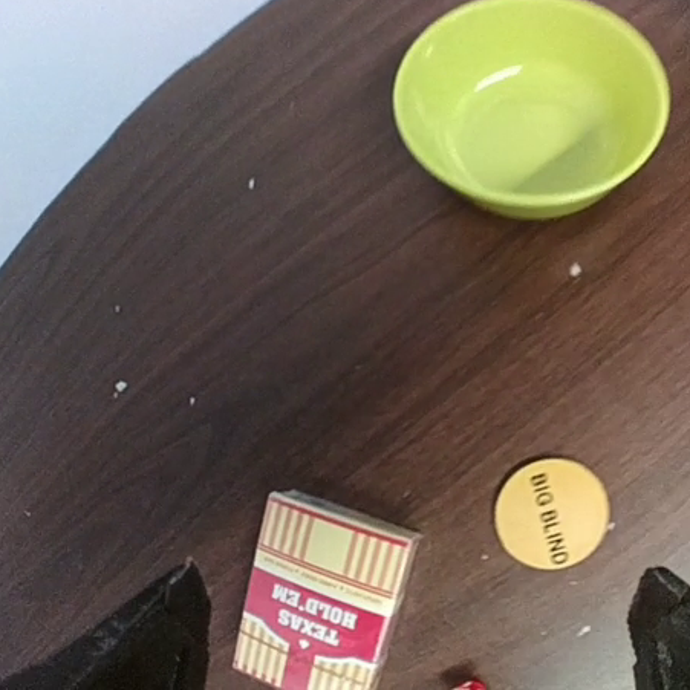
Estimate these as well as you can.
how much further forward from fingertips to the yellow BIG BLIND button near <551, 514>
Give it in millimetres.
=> 90
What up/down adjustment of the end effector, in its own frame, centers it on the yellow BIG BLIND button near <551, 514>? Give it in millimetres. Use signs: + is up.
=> -62
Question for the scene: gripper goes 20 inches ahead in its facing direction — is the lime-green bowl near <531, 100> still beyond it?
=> nope
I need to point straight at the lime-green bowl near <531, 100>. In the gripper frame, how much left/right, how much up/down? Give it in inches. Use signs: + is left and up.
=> (-2.2, 3.9)
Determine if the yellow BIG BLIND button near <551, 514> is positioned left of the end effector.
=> nope
